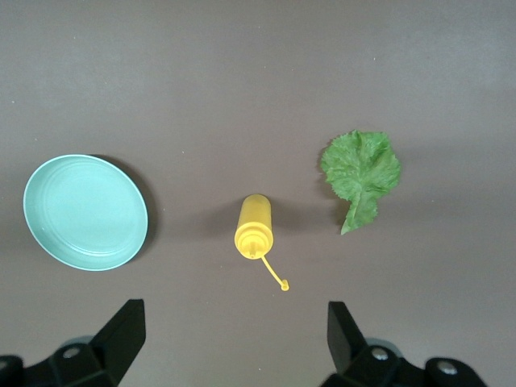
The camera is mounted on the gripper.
<question>For someone facing the lens head-on, which arm, right or left, would have to reach across their body to touch the leaf?</question>
<answer>Right.</answer>
<question>If I add a logo on one half, which half keeps it off the leaf, left or right?</question>
<answer>Left.</answer>
